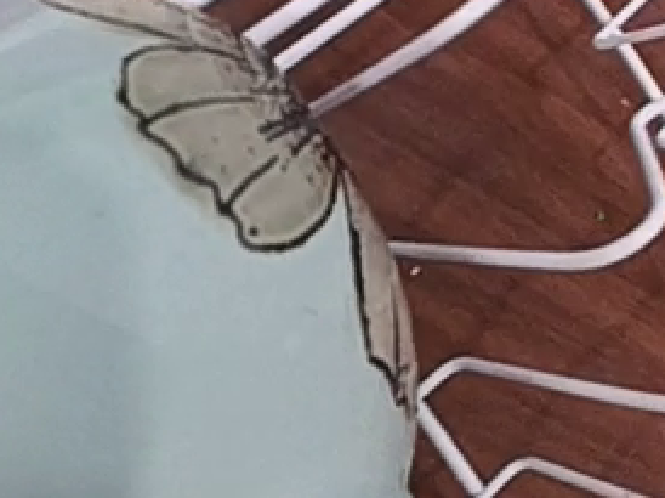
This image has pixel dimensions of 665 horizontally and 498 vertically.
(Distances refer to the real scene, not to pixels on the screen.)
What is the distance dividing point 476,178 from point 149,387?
16.2cm

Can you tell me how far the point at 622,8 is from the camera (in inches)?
9.62

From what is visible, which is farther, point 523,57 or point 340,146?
point 523,57

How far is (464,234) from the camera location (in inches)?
8.37

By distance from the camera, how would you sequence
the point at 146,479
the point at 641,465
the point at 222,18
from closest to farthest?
the point at 146,479
the point at 222,18
the point at 641,465

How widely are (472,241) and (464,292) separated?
1.4 centimetres

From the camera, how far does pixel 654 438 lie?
22.9 cm

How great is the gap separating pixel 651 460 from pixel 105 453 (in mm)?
205

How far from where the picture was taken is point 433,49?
21.6 cm

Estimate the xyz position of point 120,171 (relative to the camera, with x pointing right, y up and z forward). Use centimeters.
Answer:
(-1.8, 0.7, 7.0)

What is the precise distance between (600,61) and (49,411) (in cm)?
21.6

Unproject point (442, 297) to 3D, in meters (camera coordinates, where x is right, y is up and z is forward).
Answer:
(0.028, -0.012, 0.208)

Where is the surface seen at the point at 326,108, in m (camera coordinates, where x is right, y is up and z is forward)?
(-0.001, 0.035, 0.203)

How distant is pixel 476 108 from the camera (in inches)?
8.62

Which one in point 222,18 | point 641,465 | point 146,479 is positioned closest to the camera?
point 146,479

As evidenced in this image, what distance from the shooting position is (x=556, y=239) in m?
0.223

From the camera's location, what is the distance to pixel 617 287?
22.9 cm

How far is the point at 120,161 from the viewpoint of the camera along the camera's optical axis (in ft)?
0.231

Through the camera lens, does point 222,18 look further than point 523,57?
No

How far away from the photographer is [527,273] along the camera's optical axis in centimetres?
21.8

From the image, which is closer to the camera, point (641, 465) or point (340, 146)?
point (340, 146)

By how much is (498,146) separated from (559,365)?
0.061 metres
